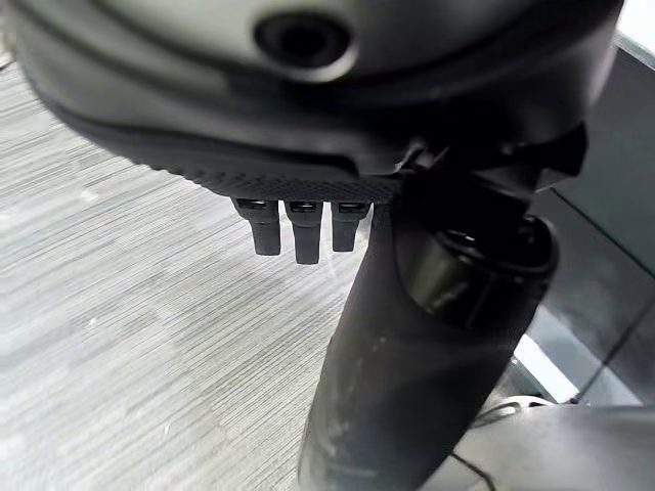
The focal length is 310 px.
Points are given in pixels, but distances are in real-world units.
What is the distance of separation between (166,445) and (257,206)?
1.688 ft

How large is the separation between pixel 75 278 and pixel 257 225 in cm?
60.8

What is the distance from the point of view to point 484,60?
0.043 meters

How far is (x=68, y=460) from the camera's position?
17.19 inches

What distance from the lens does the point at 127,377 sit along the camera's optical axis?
491mm

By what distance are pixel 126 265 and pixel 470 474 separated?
2.025 ft

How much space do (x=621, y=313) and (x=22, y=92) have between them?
1.332 meters

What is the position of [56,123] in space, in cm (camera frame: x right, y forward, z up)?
(-64.7, 69.5, 30.6)

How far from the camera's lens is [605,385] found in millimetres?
449

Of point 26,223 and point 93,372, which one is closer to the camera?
point 93,372

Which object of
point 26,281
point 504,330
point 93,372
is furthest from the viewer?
point 26,281

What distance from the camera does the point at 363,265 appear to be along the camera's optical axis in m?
0.065

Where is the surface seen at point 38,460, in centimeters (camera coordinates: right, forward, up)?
(-43.5, 43.1, -29.1)

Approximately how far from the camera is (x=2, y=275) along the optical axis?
21.06 inches

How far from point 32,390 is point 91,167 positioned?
1.443ft

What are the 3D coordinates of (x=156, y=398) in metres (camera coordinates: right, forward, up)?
(-0.290, 0.484, -0.220)

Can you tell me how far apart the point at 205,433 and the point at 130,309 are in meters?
0.247

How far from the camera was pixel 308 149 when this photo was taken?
0.055m

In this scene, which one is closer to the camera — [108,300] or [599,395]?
[599,395]

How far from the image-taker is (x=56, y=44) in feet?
0.132

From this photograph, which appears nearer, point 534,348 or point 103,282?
point 534,348

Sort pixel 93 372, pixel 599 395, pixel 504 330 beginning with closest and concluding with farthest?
pixel 504 330 < pixel 599 395 < pixel 93 372

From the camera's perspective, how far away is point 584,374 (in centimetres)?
45.3
